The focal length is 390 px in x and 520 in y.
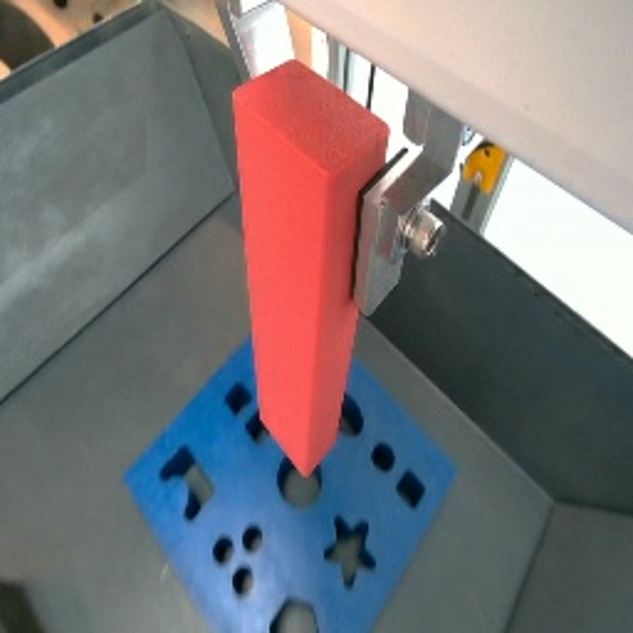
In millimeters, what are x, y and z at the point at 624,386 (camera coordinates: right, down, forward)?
(267, 45, 324)

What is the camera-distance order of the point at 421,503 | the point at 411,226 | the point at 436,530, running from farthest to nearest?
the point at 436,530, the point at 421,503, the point at 411,226

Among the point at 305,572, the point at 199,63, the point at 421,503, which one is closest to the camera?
the point at 305,572

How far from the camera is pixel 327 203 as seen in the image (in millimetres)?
105

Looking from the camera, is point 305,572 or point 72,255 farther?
point 72,255

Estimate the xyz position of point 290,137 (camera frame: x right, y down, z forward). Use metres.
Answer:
(-0.005, -0.037, 0.106)

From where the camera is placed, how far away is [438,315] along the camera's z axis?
0.428m

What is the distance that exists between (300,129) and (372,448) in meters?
0.312

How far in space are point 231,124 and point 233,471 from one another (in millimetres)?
358

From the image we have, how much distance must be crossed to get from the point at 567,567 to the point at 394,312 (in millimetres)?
252

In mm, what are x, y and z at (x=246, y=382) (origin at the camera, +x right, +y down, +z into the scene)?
(-67, 52, 407)

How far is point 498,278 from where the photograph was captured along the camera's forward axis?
1.211ft

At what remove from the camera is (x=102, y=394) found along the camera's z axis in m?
0.453

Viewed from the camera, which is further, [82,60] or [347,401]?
[82,60]

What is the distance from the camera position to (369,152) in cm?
10.6

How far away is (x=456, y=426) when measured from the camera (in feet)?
1.450

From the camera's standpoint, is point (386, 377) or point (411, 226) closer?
point (411, 226)

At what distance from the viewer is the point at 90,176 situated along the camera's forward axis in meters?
0.484

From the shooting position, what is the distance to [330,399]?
188mm

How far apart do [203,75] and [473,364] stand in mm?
456

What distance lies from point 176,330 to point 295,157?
0.421 metres

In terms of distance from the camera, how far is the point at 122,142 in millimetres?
504

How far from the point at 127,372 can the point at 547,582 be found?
18.82 inches
